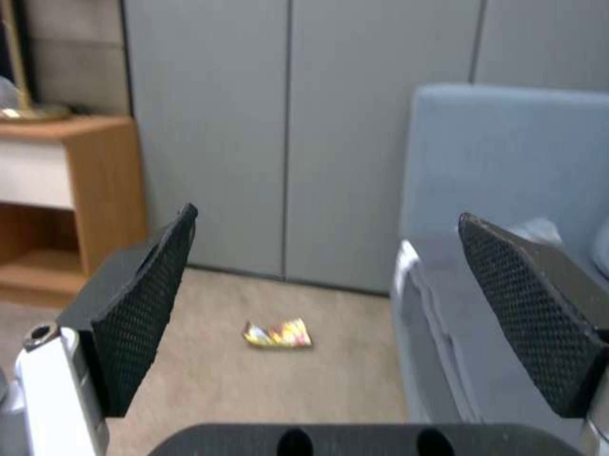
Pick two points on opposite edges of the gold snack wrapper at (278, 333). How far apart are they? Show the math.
Real size ≈ 18.7 cm
Endpoints: (243, 335), (307, 332)
Size in pixels = √((307 − 243)² + (335 − 332)²) = 64 px
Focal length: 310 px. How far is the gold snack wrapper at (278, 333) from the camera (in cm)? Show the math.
Distance from the camera = focal length × real size ÷ size in pixels = 310 × 18.7 ÷ 64 = 90.6 cm
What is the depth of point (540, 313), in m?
0.080
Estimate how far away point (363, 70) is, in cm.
96.2
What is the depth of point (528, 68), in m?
0.899
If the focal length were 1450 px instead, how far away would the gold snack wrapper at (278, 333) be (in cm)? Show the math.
Distance from the camera = focal length × real size ÷ size in pixels = 1450 × 18.7 ÷ 64 = 423.7 cm
